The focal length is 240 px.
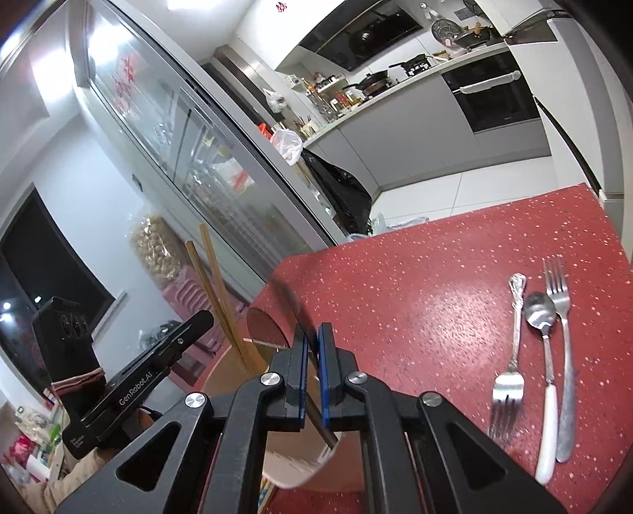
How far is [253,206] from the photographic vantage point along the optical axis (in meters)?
0.797

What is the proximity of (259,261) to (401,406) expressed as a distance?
3.759 ft

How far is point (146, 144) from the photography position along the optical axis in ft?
2.770

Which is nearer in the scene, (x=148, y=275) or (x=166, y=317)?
(x=148, y=275)

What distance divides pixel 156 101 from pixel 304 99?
6.196 feet

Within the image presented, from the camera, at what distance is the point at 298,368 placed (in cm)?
8.9

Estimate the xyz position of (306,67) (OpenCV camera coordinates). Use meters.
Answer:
(-0.037, -2.093, 1.865)

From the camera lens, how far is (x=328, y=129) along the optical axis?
6.104 ft

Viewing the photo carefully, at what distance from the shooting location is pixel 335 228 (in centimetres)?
61.8

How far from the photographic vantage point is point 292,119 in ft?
6.843

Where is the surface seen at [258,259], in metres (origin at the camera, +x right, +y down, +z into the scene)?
(-0.250, -0.050, 1.166)

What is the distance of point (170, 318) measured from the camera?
1564 millimetres

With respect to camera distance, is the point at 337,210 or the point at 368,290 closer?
the point at 368,290

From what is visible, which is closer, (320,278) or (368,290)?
(368,290)

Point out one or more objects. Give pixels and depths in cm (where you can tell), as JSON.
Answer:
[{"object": "red speckled table", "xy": [435, 297], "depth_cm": 26.8}, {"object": "chopsticks", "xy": [220, 301], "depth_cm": 20.7}, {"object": "translucent brown spoon", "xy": [267, 330]}, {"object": "white-handled spoon", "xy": [549, 409]}]

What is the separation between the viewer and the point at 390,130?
1578 mm

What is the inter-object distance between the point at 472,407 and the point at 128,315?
1.952m

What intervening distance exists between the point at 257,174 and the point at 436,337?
19.57 inches
